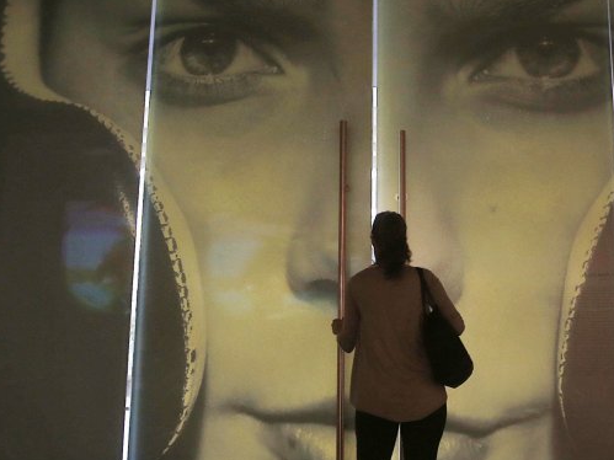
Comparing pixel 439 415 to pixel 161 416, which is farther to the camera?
pixel 161 416

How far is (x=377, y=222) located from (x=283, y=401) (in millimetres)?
1019

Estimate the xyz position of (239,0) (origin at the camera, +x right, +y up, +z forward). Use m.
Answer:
(-0.32, 1.07, 3.61)

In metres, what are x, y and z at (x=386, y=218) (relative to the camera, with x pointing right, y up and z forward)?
(0.27, 0.04, 2.54)

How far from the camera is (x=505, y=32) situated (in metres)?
3.47

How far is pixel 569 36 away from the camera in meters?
3.44

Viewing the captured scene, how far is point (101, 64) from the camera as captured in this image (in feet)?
11.9

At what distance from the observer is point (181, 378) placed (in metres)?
3.26

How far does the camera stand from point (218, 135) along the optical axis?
11.4ft

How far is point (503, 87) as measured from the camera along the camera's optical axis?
3.40 metres

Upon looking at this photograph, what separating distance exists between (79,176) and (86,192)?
0.09 m

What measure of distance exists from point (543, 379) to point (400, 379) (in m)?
0.99

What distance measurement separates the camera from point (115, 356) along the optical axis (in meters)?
3.31

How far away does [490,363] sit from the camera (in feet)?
10.4

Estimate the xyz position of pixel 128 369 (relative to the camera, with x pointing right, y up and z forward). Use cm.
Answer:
(-78, -61, 329)

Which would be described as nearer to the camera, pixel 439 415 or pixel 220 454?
pixel 439 415

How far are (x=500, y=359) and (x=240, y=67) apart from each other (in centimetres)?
175

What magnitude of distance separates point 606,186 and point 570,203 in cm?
17

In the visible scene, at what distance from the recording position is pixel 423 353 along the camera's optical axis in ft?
8.09

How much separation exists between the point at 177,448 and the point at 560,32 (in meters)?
2.50

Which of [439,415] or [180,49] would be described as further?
[180,49]
